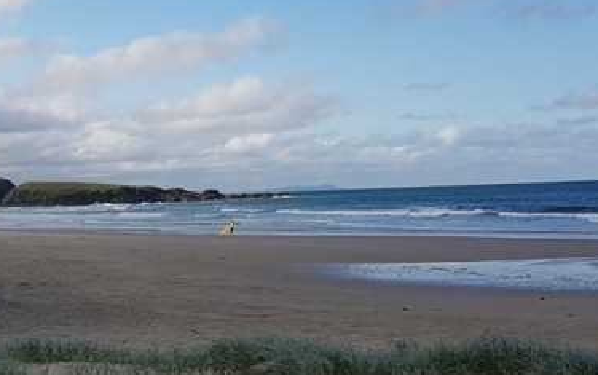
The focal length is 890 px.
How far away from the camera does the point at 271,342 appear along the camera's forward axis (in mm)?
8276

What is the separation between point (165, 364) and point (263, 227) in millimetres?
41554

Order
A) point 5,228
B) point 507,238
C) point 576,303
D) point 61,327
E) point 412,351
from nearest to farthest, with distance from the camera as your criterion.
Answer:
point 412,351, point 61,327, point 576,303, point 507,238, point 5,228

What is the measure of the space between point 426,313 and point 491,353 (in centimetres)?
831

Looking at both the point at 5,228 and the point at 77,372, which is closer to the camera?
the point at 77,372

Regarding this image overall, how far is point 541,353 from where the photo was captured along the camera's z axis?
8.08m

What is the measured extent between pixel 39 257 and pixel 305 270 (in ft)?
26.9

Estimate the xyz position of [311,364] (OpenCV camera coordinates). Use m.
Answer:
(0.09, 1.48, 7.54)

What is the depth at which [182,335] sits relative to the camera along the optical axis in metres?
13.5

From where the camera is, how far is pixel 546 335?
1405cm

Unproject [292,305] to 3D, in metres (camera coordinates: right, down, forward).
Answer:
(-0.15, 2.30, 17.49)

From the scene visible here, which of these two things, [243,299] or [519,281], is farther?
[519,281]

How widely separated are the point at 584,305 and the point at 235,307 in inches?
255

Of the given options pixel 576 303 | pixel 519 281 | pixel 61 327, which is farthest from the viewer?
pixel 519 281

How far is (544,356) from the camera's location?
800cm

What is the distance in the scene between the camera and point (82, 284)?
66.1 feet

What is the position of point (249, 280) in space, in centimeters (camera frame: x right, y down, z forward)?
(-126, 231, 2226)

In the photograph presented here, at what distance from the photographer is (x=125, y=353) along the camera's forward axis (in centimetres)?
952

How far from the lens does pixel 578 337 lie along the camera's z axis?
13921 mm

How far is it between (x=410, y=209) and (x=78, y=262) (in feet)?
157

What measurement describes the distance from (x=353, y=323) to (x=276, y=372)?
7.93 meters

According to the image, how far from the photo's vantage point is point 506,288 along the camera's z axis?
20692 millimetres

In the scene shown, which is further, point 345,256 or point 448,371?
point 345,256
